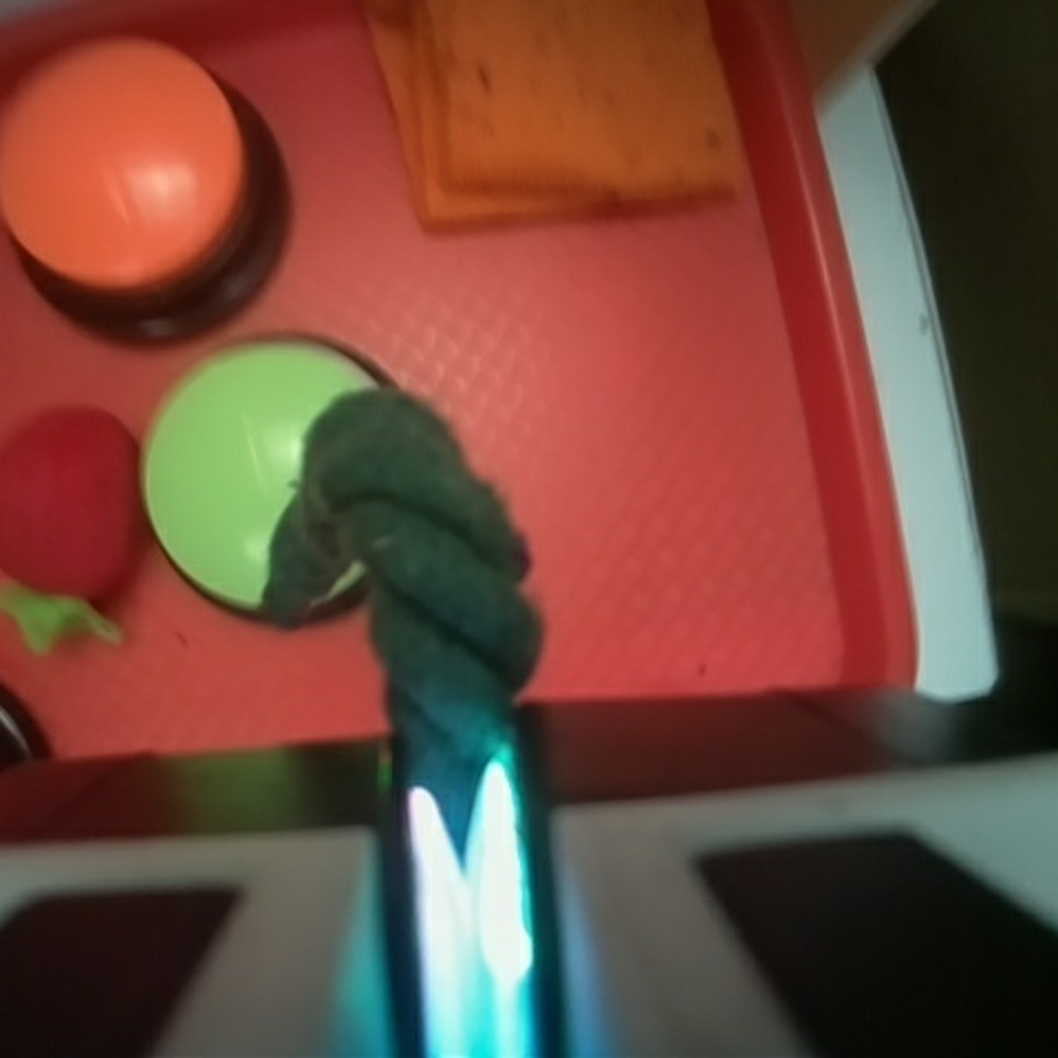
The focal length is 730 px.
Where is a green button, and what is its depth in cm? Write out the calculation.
Location: (230, 428)
Edges: (179, 565), (297, 340)
Apparent size = √((297 − 179)² + (565 − 340)²) = 254 px
Real size ≈ 6.8 cm
Distance from the camera = focal length × real size ÷ apparent size = 730 × 6.8 ÷ 254 = 19.5 cm
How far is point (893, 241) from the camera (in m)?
0.240
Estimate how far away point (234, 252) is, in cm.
20.7
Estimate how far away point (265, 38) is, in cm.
22.6
